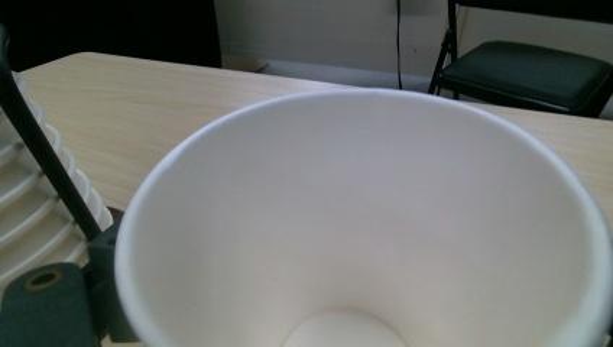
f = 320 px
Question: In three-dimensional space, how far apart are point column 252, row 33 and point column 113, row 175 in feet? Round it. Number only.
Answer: 5

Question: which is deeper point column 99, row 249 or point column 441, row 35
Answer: point column 441, row 35

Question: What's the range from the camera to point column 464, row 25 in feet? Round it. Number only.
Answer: 4

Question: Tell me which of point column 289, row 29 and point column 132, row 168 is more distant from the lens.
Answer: point column 289, row 29

